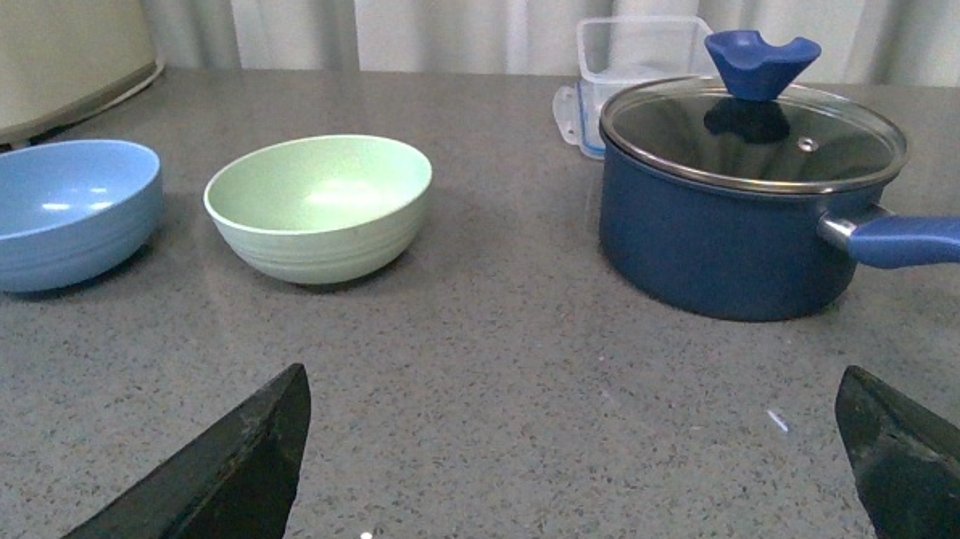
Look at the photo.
**Question:** How far should the end effector advance along its axis to be level with the blue bowl at x=50, y=242? In m, please.
**Answer:** 0.219 m

**Question:** Tell me the sideways offset of the blue bowl at x=50, y=242 relative to the end effector. In m, please.
**Answer:** Left by 0.256 m

